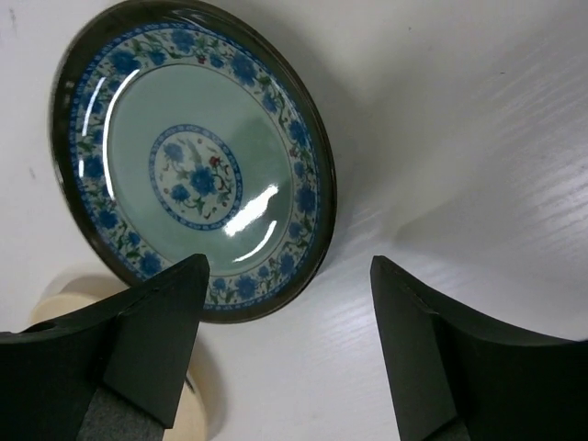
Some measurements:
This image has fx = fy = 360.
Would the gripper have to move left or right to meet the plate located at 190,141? Left.
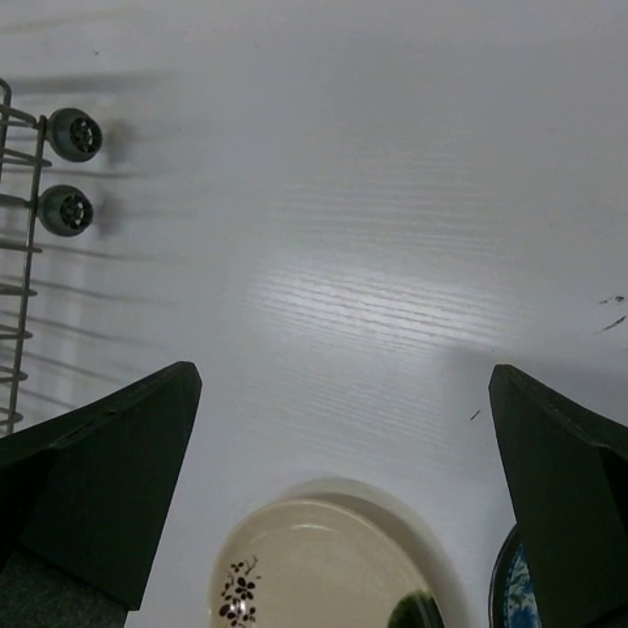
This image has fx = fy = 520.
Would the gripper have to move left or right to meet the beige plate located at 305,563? Left.
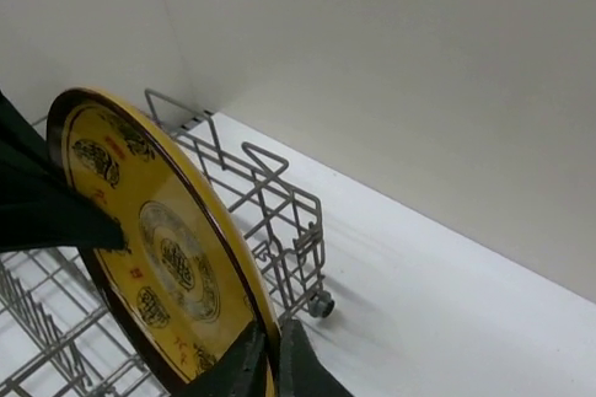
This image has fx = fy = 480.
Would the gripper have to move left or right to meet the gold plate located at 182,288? Left.
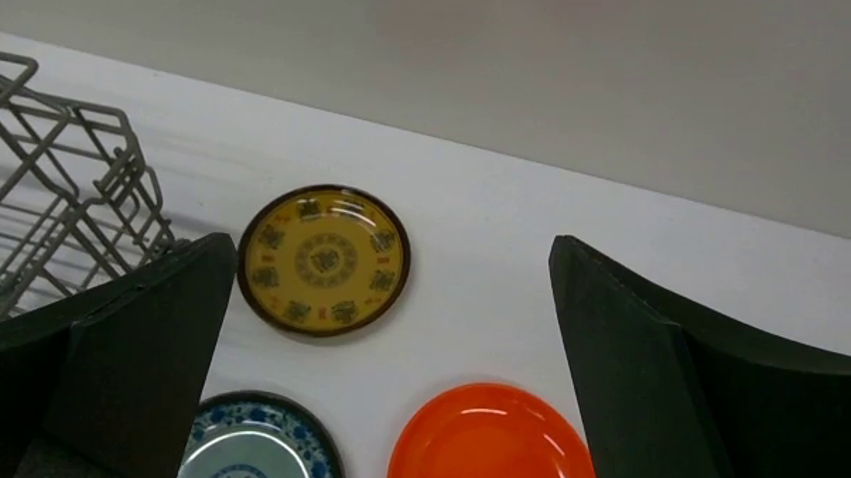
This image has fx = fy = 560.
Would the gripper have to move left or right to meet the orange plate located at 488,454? Right.
